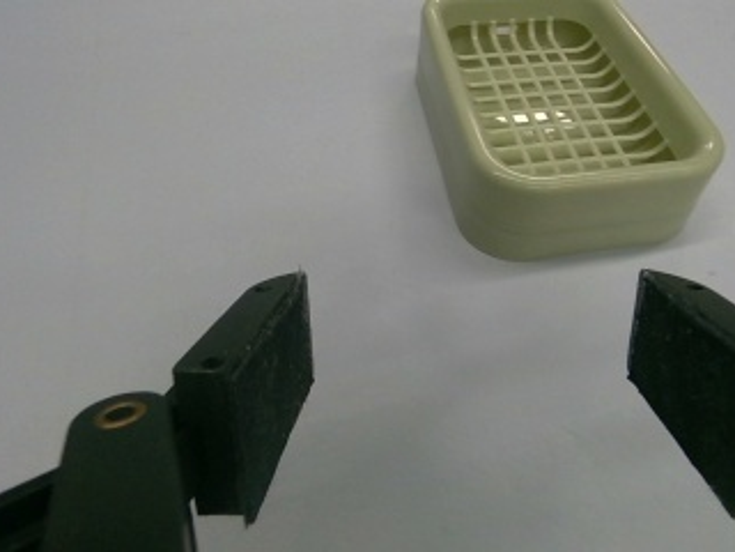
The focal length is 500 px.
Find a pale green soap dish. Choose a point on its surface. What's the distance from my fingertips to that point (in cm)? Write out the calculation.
Where the fingertips would meet: at (463, 309), depth ≈ 11.4 cm
Pale green soap dish: at (579, 148), depth ≈ 18.1 cm
Forward = object depth − fingertip depth = 18.1 − 11.4 = 6.7 cm
Right of the fingertips ≈ 4.8 cm
Down from the fingertips ≈ -5.4 cm
Distance = √(forward² + right² + down²) = √(6.7² + 4.8² + (-5.4)²) = 9.9 cm
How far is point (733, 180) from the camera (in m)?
0.196
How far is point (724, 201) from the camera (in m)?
0.189
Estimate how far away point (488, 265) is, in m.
0.168
